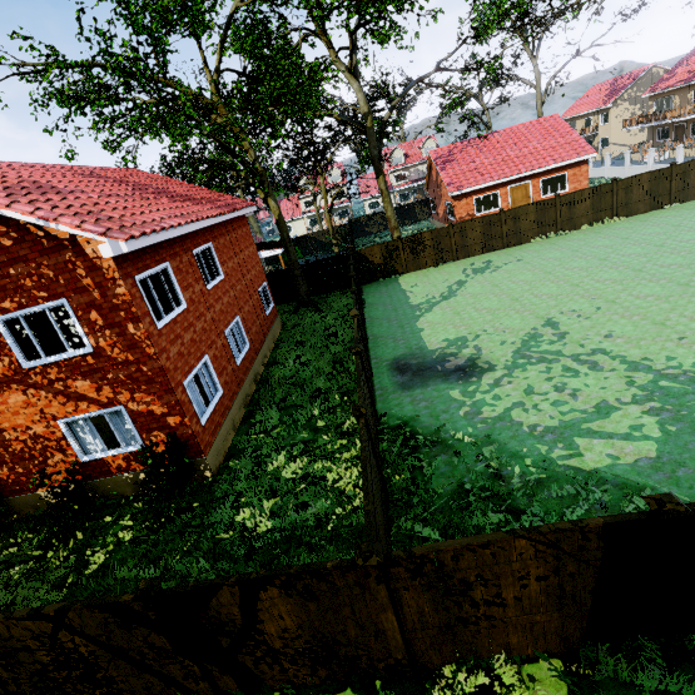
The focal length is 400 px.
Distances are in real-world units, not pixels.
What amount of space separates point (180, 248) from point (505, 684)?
1273 centimetres

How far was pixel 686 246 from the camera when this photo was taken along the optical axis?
61.6 feet

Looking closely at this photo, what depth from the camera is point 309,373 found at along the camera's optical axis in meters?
15.7

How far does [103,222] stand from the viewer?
29.4 ft

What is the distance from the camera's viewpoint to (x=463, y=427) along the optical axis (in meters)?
10.7

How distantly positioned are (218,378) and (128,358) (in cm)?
348

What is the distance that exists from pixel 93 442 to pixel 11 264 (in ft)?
16.3

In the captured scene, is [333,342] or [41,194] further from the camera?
[333,342]

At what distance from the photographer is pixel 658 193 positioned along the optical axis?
25392mm

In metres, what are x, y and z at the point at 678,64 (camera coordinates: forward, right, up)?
(46.46, 36.67, 31.43)

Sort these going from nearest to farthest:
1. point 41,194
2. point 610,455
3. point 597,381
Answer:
point 610,455 → point 41,194 → point 597,381

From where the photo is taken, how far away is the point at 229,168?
71.9 ft

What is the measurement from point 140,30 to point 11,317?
30.5ft

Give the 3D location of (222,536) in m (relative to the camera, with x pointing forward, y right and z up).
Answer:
(9.13, -2.91, -4.39)

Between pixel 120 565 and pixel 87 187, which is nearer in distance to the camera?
pixel 120 565

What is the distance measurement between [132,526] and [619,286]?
1910cm

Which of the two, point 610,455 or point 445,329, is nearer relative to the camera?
point 610,455

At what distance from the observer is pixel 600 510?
756 centimetres

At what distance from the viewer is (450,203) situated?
32959 mm

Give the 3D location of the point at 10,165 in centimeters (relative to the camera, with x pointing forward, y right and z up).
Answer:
(1190, -1034, 556)

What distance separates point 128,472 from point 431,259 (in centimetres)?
2171

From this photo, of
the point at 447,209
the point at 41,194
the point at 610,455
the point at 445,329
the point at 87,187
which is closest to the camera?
the point at 610,455

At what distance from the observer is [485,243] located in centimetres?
2645
